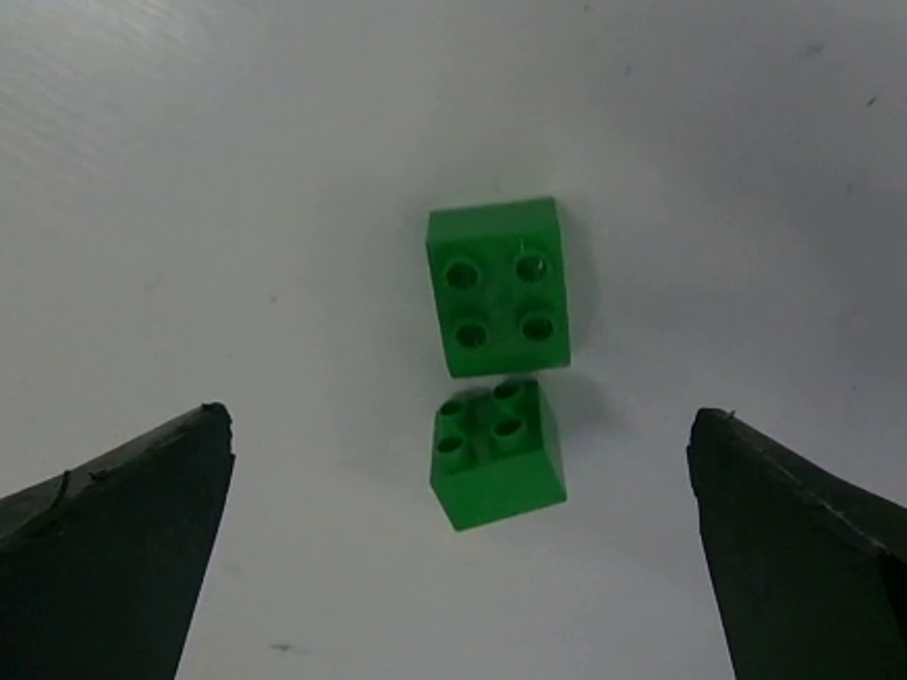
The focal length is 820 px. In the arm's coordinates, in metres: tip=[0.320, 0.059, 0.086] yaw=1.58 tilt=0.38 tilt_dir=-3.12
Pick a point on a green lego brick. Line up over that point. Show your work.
Green lego brick: pixel (495, 256)
Going straight down, the gripper lands at: (465, 299)
Offset right in the picture ~ 0.007 m
Offset up in the picture ~ 0.010 m
Picture right, in the arm's axes = (cos(yaw), sin(yaw)) = (cos(1.58), sin(1.58)) = (-0.009, 1.000)
Picture up, in the arm's axes = (-sin(yaw), cos(yaw)) = (-1.000, -0.009)
Move = offset right * picture right + offset up * picture up = 0.007 * (-0.009, 1.000) + 0.010 * (-1.000, -0.009) = (-0.010, 0.007) m
New position = tip + move = (0.320, 0.059) + (-0.010, 0.007) = (0.310, 0.066) m
Distance to move = sqrt((-0.010)**2 + 0.007**2) = 0.012 m
Lined up already (within 0.02 m)? 0.012 < 0.02, so yes
